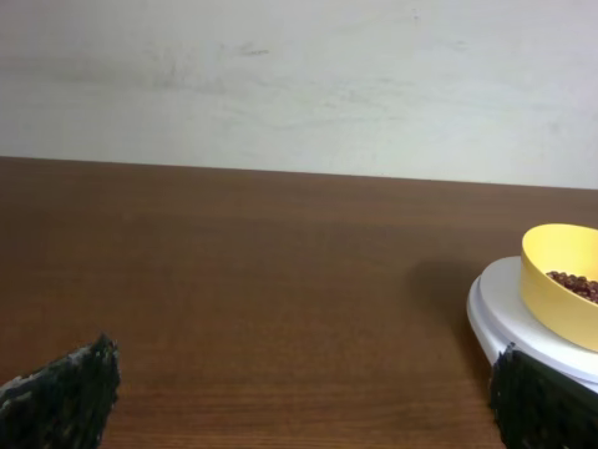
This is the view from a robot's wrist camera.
Query: How far into the scene is the point at (x=574, y=207), counting from the camera, in centimeters?
Result: I'd say 58.2 centimetres.
Query: The point at (x=522, y=312) to the point at (x=380, y=173), how far, in centimeters?
Result: About 35.4 centimetres apart.
Query: I'd like the distance from the camera to the point at (x=541, y=60). (in centimeters)
Result: Its depth is about 54.7 centimetres.
Query: Guess how far the point at (x=55, y=228) is from the lens. (in centimeters)
Result: Its depth is about 45.3 centimetres.
